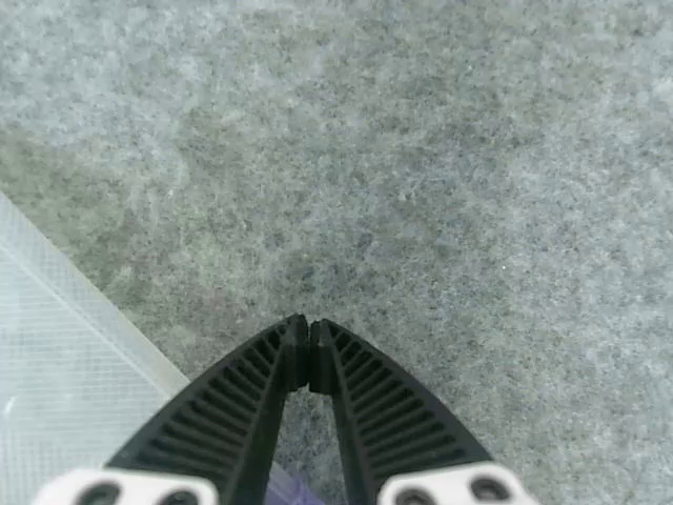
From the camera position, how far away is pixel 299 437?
5.36 inches

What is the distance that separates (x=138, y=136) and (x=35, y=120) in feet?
0.104

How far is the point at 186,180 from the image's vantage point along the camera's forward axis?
0.474 ft

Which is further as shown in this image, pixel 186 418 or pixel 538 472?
pixel 538 472

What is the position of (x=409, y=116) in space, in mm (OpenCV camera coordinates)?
(20, -44, 151)

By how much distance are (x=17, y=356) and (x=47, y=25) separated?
0.103m

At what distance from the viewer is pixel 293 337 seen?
4.60 inches

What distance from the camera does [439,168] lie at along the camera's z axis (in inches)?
5.87

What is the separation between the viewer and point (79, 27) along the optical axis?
15.0 centimetres

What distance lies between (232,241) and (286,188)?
2.3cm

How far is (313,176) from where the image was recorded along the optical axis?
147 mm

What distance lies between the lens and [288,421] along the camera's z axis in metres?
0.137

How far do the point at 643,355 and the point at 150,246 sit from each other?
5.96 inches

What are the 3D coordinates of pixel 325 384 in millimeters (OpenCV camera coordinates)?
(-5, 32, 116)

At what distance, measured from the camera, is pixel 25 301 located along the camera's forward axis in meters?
0.133

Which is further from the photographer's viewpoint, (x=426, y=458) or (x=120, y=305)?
(x=120, y=305)

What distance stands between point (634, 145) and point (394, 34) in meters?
0.085

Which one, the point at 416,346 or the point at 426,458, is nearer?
the point at 426,458

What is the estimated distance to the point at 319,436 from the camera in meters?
0.137

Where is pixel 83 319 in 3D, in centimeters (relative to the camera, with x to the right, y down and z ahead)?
(-7.3, 1.8, 13.2)

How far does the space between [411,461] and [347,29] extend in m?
0.131
